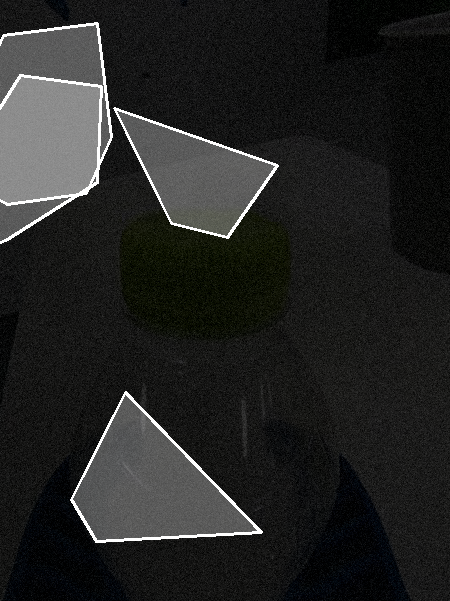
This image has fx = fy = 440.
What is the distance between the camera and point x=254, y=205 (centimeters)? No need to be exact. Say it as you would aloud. sixty-nine centimetres
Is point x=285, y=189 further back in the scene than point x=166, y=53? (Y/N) N
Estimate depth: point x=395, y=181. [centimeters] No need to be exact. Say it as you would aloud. forty-seven centimetres
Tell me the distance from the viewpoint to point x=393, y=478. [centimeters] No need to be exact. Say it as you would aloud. twenty-nine centimetres
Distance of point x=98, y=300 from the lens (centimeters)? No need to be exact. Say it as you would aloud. fifty-two centimetres
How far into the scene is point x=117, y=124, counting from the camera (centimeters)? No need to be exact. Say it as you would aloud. one hundred sixty-three centimetres
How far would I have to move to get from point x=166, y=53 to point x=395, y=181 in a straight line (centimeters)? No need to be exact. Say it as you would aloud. one hundred forty centimetres
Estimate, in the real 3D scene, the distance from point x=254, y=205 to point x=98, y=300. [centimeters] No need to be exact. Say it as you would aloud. thirty-one centimetres
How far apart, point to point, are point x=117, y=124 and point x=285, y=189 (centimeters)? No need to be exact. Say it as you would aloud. one hundred fifteen centimetres
